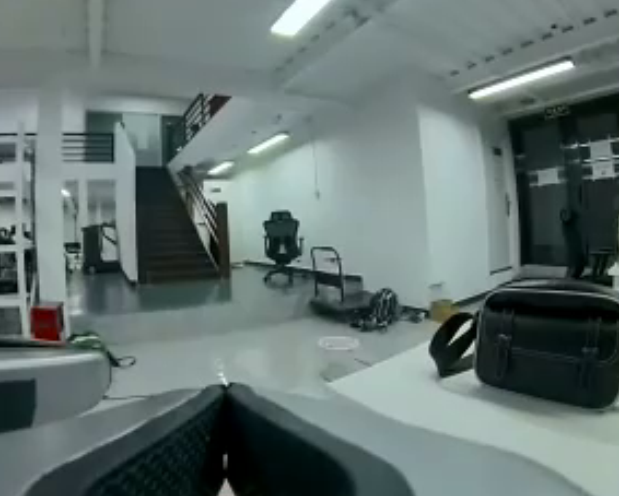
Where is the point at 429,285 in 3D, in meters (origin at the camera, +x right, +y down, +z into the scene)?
(1.292, 0.399, 3.555)

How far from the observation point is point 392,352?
105.65 inches

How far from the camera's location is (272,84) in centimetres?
342.7

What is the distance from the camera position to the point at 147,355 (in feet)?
8.001

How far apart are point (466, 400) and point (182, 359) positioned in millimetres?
2397

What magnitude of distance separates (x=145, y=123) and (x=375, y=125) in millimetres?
4391

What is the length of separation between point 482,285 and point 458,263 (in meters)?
0.623

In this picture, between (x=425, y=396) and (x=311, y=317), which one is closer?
(x=425, y=396)

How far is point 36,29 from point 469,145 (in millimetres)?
4814

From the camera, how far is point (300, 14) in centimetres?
182.8

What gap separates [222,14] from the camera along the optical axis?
7.287 feet

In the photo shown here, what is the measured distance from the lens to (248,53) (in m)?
2.917

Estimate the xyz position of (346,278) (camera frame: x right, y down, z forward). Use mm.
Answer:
(506, 415, 4525)

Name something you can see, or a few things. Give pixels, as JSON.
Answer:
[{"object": "bag", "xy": [561, 339]}, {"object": "table", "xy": [582, 457]}]

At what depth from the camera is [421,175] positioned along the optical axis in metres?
3.544

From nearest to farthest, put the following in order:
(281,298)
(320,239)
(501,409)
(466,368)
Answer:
(501,409)
(466,368)
(281,298)
(320,239)

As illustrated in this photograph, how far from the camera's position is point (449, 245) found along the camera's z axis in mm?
3747

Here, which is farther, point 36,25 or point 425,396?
point 36,25
